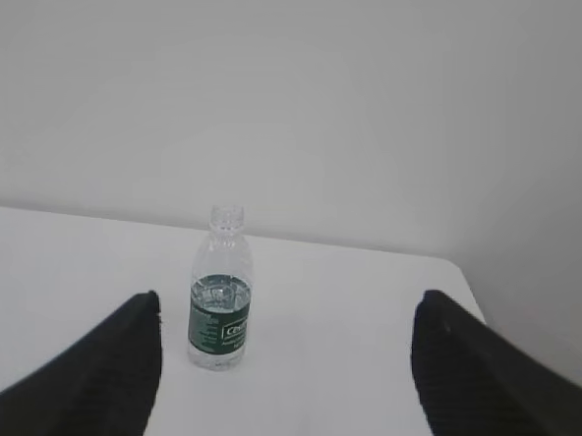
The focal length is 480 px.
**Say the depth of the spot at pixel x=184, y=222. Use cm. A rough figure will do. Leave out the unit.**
73

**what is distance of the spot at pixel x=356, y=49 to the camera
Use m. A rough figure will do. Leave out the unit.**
0.58

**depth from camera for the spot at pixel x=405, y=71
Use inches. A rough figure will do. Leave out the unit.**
23

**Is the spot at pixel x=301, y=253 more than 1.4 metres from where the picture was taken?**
no

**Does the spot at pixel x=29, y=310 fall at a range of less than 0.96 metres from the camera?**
yes

